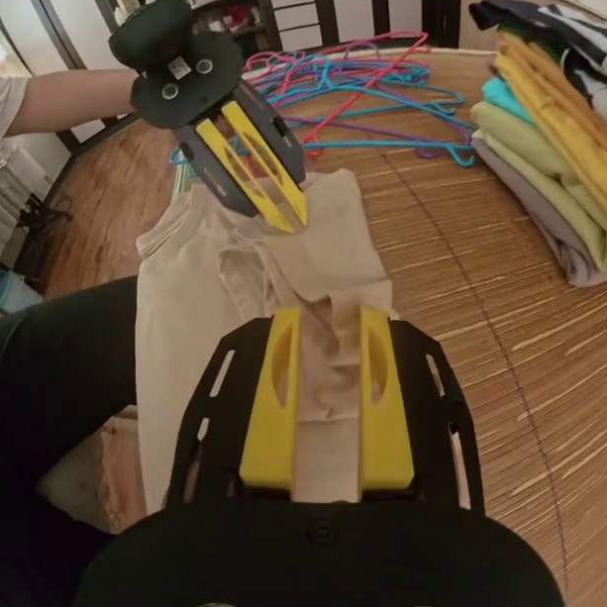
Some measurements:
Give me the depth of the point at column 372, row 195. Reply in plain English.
It's 34.0 cm away.
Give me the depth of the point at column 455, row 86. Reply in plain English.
It's 46.0 cm away.
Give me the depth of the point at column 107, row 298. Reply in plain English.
It's 34.5 cm away.
